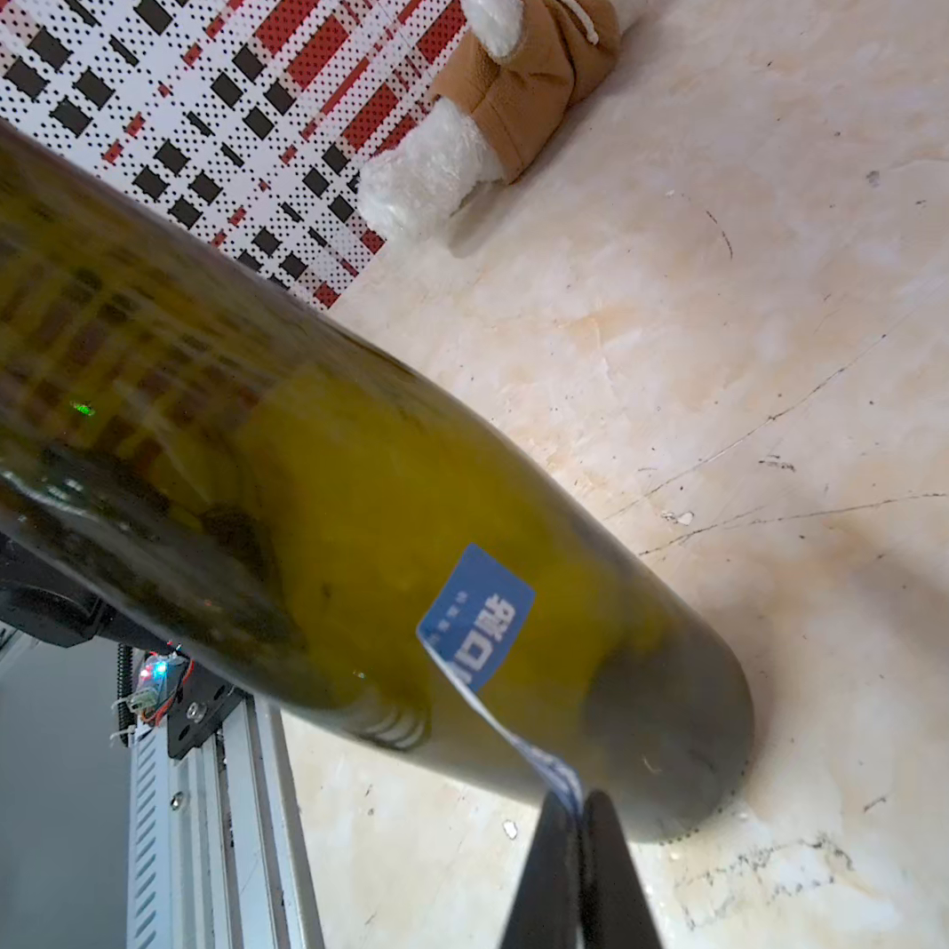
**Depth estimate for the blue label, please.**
approx. 4.5 inches

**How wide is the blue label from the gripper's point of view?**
approx. 0.7 inches

